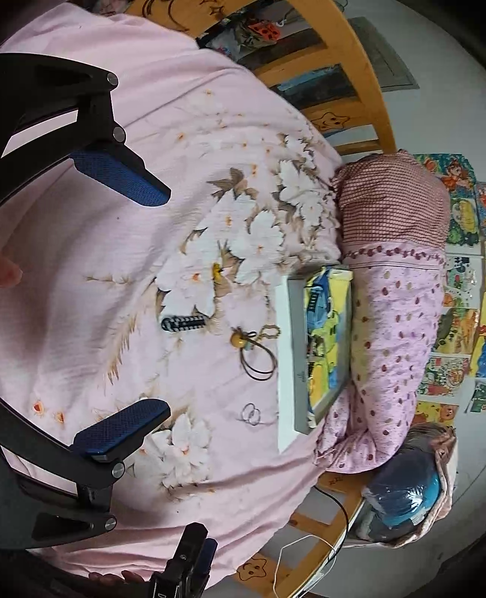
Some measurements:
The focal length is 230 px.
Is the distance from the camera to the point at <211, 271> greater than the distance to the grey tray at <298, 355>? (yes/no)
No
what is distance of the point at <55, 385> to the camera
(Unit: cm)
13.7
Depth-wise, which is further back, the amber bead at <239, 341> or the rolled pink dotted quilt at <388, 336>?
rolled pink dotted quilt
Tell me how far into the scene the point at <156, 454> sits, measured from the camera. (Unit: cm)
19.8
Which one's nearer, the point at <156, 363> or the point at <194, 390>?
point at <156, 363>
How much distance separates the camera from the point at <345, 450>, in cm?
51.8
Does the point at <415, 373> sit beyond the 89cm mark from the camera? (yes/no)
No
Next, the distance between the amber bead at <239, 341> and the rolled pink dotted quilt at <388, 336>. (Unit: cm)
41.2
